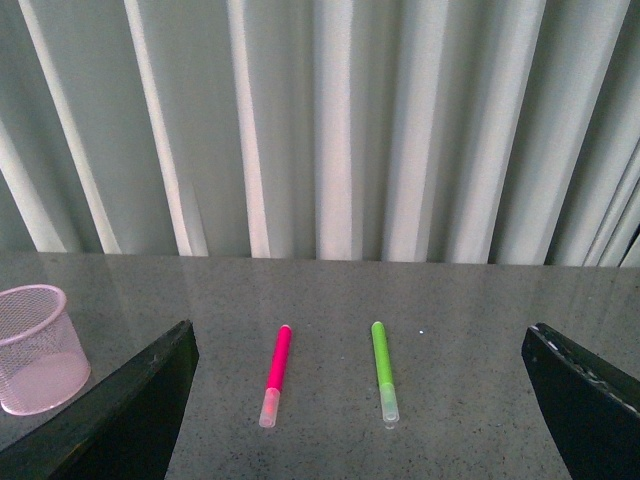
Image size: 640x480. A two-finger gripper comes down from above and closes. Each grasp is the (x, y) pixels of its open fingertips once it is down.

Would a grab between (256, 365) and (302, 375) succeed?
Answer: Yes

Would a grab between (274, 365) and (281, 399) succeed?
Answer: No

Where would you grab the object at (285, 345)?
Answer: [[262, 370], [294, 372]]

